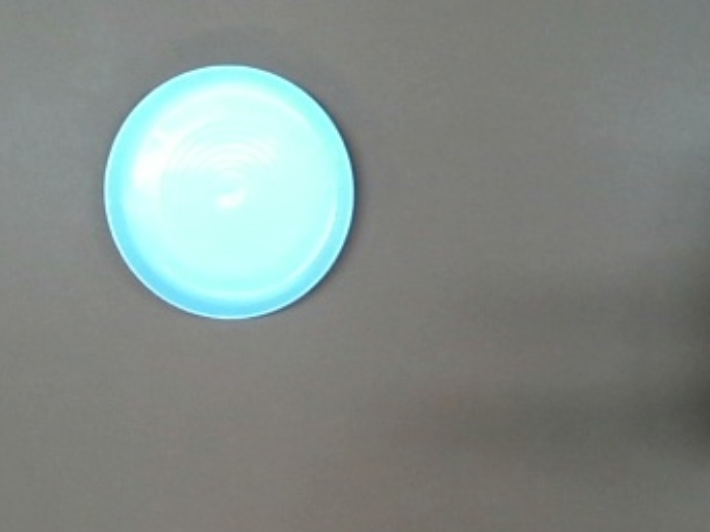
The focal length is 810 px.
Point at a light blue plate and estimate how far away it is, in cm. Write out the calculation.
Position in the image: (230, 191)
Edges: (228, 67), (228, 317)
Apparent size = 317 − 67 = 250 px
Physical size ≈ 18.5 cm
Depth = focal length × physical size ÷ apparent size = 810 × 18.5 ÷ 250 = 59.9 cm
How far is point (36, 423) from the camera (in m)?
0.647
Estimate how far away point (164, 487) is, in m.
0.651
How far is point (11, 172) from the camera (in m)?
0.616
